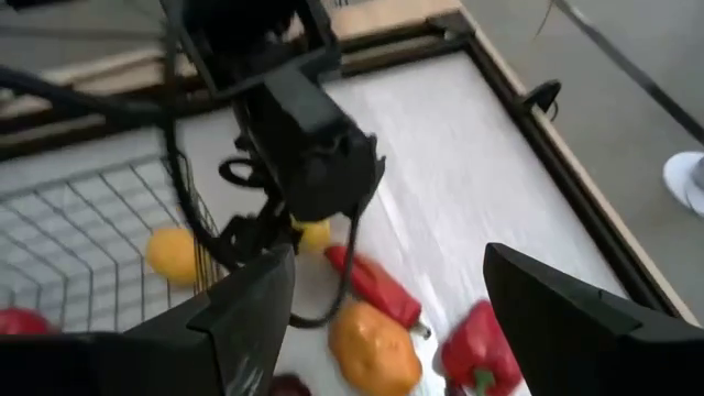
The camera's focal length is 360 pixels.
(1) Coming at the red bell pepper seen at (480, 363) from the same side as the yellow lemon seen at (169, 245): is that the right or left in the camera image?
Solution: left
(2) Hit the yellow lemon sideways toward the nearest side edge of the frame. Which way is that, right or left?
Solution: left
(3) If the image were displayed upside down on a monitor, which of the yellow lemon or the red bell pepper seen at (480, 363) would a viewer see further down the screen?
Solution: the yellow lemon
